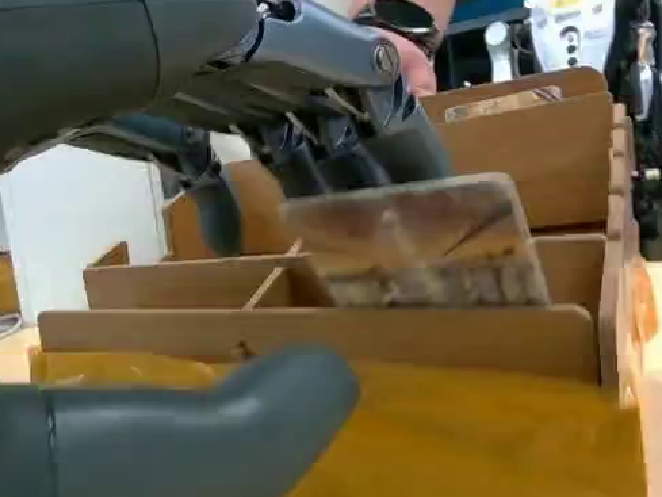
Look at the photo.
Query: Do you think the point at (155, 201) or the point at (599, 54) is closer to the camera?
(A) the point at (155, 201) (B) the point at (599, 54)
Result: A
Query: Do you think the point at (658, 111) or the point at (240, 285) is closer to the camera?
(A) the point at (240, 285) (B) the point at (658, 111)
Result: A
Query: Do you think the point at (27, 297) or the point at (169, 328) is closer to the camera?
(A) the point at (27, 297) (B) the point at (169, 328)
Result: B
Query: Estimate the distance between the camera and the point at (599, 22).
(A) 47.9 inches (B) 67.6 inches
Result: B
